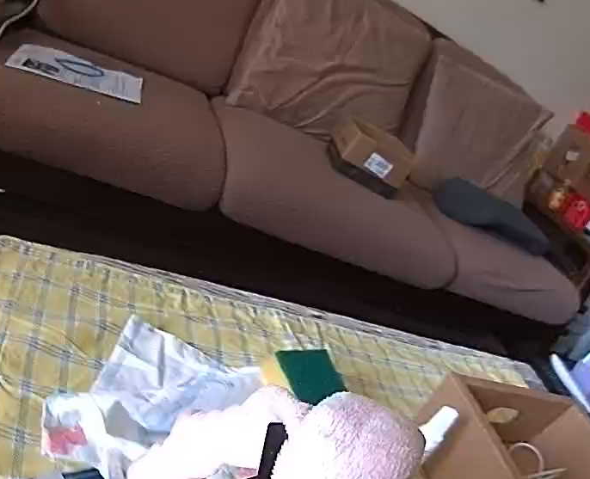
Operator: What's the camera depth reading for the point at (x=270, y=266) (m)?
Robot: ~1.169 m
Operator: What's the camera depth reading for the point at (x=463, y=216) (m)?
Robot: ~1.510 m
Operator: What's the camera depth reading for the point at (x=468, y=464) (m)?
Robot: ~0.432 m
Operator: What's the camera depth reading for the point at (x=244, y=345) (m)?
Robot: ~0.525 m
